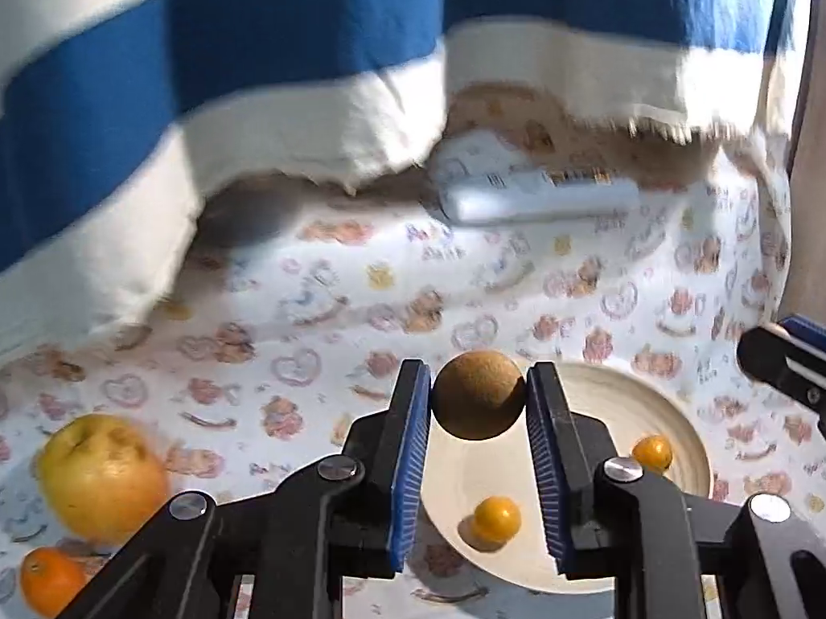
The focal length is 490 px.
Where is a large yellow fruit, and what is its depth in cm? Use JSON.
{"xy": [101, 477], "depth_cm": 20.1}
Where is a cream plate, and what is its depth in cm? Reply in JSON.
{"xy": [463, 470], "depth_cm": 30.4}
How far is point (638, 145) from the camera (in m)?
0.42
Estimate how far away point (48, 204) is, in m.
0.13
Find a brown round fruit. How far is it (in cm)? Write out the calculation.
Location: (476, 401)
Opposite edges: (478, 350), (478, 439)
Size in the image = 439 - 350 = 89 px
Physical size ≈ 2.2 cm
Distance from the camera = focal length · physical size / size in the image = 490 · 2.2 / 89 = 12.1 cm
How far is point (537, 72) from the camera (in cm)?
32.3
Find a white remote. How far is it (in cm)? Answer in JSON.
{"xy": [539, 194], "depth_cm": 32.3}
